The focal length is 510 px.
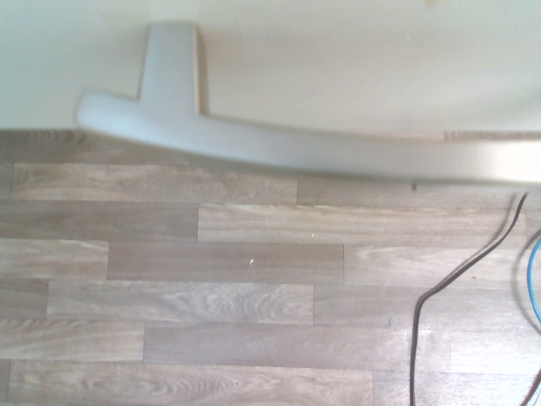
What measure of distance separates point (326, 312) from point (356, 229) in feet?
0.481

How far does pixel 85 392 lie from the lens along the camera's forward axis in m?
0.848

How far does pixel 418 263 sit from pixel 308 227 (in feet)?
0.625

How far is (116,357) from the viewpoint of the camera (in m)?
0.852

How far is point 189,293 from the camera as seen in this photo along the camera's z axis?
33.90 inches

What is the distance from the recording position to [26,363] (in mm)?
859

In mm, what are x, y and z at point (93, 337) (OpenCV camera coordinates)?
(-296, 230, 858)

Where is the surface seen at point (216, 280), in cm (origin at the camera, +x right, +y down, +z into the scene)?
(-9.3, 13.7, 86.2)

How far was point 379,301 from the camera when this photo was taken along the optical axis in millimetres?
848

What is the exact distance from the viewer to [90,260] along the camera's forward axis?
0.875 m

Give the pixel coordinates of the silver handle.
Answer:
(296, 148)

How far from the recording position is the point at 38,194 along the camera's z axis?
896 millimetres

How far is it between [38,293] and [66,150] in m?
0.250

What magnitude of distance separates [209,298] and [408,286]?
13.05 inches

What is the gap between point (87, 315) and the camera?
2.833 ft
